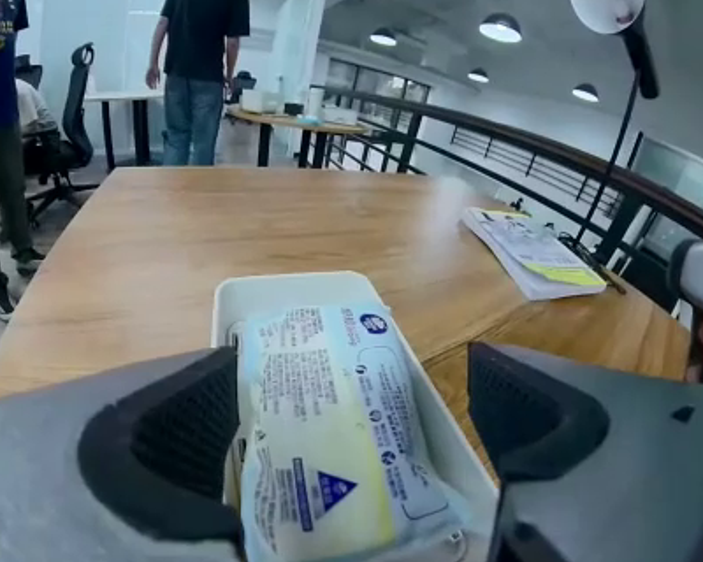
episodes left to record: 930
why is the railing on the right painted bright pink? the railing isn't pink, it's dark.
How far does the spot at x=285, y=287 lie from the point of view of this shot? 0.22 m
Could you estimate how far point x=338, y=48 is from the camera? 4.24 m
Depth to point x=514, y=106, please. 5.01 m
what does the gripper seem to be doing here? putting a packet in a white tray or taking it out
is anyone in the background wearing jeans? yes, someone standing in the back has blue jeans on.
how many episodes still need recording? 930 episodes
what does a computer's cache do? it keeps often-used data close by so the computer can get it faster.
